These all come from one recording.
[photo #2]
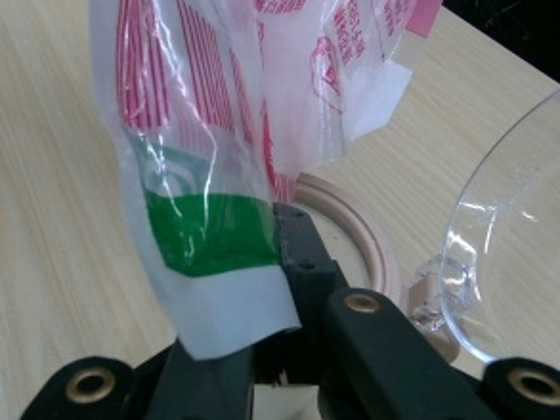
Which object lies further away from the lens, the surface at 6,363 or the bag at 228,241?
the surface at 6,363
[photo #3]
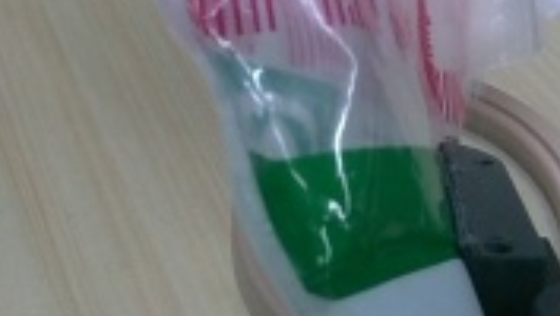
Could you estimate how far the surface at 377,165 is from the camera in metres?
0.072 meters
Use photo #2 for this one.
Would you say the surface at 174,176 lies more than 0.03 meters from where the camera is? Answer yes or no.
yes
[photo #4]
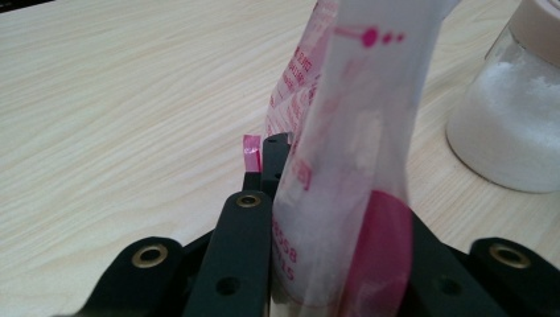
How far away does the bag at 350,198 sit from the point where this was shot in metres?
0.059 meters
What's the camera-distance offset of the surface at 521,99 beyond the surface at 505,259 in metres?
0.082 meters
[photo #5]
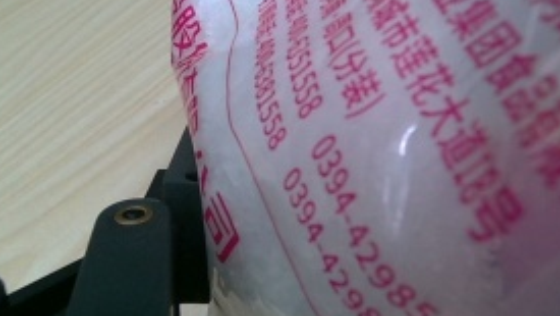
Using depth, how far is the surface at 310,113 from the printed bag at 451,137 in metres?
0.021 meters
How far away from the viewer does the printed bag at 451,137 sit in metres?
0.052 meters
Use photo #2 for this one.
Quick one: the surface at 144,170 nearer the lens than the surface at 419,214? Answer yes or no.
yes
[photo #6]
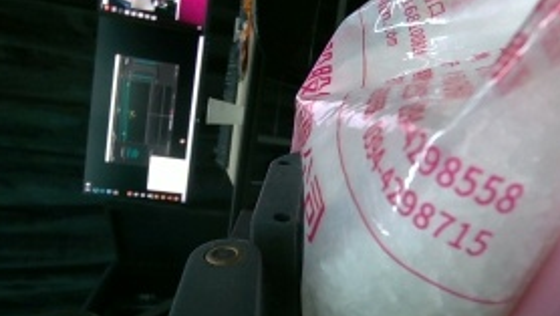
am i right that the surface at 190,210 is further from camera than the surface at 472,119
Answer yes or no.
yes
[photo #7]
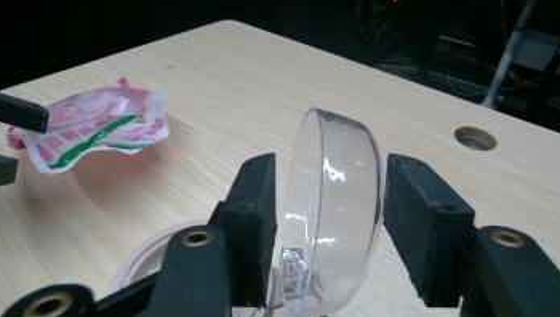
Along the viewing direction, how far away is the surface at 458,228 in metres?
0.071 meters
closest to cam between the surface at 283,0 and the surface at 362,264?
the surface at 362,264
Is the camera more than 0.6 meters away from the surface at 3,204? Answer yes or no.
no
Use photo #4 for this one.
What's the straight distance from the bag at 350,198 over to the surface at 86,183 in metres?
0.177 meters
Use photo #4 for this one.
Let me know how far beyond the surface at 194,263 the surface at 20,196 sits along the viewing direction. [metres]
0.100 meters
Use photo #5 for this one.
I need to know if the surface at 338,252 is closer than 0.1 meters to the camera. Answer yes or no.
yes
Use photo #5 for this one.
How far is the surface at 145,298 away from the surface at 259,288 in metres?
0.019 meters
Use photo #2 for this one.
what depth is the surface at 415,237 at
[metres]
0.288 meters
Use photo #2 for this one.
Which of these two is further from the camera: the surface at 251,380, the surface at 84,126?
the surface at 84,126
